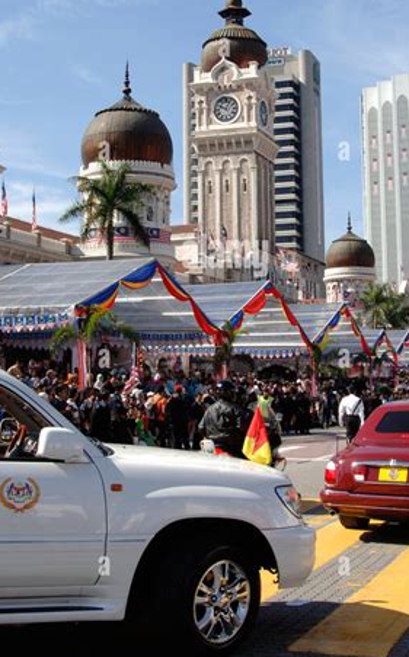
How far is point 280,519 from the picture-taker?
19.2 feet

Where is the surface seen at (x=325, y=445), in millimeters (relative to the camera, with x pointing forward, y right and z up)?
(24149, 3160, -3057)

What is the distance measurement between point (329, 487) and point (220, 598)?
4.69 metres

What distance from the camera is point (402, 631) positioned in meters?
6.27

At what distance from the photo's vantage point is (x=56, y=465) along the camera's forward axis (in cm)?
538

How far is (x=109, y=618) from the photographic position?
531cm

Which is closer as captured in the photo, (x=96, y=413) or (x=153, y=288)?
(x=96, y=413)

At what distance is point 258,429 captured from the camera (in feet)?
38.8

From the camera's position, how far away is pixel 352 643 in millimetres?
5997

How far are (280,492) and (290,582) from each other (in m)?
0.57

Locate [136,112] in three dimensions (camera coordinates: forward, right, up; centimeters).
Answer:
(7570, -566, 1789)

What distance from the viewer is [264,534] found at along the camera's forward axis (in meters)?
5.79

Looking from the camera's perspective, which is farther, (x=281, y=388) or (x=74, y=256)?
(x=74, y=256)

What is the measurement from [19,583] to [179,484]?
1.06m

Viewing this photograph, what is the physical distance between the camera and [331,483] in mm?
10099

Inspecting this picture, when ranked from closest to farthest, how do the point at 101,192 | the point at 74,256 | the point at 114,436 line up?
the point at 114,436 < the point at 101,192 < the point at 74,256

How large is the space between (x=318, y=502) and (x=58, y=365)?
13.9 m

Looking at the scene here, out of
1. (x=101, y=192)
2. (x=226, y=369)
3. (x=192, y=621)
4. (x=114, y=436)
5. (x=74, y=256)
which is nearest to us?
(x=192, y=621)

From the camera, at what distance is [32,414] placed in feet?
18.8

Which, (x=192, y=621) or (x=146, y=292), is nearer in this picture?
(x=192, y=621)

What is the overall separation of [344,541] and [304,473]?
7.19 meters

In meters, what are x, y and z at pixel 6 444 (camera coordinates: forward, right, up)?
(6.56, -1.39, -0.81)

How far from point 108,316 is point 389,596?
772 inches
